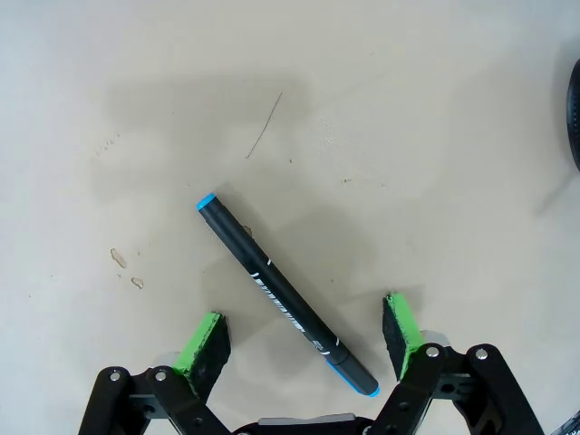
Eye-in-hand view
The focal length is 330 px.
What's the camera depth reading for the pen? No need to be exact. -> The estimated depth of the pen from the camera is 5 inches.
